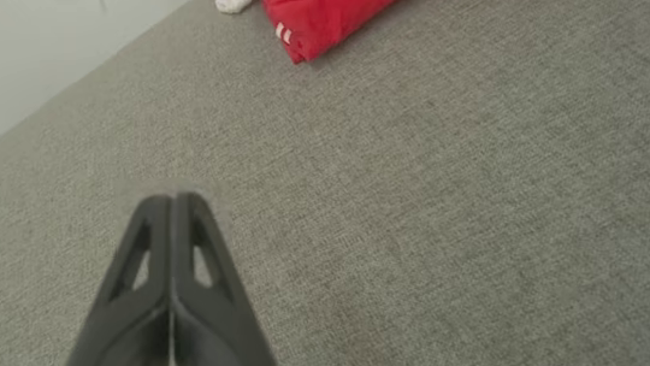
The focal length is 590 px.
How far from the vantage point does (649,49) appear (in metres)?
0.198

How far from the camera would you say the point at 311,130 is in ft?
0.766

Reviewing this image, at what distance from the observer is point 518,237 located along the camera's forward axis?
0.584 ft

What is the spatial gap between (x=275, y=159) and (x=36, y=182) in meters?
0.160

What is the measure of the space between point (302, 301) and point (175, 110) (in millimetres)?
139

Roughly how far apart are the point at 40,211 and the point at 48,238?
27 millimetres

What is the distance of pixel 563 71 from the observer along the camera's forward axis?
205 millimetres

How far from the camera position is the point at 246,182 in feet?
0.758

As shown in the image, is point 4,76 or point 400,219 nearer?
point 400,219

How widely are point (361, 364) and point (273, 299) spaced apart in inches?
1.44

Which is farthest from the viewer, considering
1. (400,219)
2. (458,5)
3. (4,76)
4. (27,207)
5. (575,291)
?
(4,76)

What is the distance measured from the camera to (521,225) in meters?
0.180

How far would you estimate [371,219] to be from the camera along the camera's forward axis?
19.9cm

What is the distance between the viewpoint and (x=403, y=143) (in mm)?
212

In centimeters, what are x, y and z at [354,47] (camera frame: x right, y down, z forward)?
(1.2, -5.7, 25.4)

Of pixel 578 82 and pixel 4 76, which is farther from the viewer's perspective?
pixel 4 76

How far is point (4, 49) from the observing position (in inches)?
20.38

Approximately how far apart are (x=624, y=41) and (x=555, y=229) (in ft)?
0.228

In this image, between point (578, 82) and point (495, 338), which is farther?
point (578, 82)

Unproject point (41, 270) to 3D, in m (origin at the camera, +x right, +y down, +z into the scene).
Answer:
(-0.127, 0.040, 0.251)

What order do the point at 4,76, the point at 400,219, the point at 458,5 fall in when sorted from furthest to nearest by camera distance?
1. the point at 4,76
2. the point at 458,5
3. the point at 400,219

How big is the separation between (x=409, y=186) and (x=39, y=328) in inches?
6.16

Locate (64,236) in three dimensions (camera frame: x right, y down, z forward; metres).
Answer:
(-0.119, 0.025, 0.258)
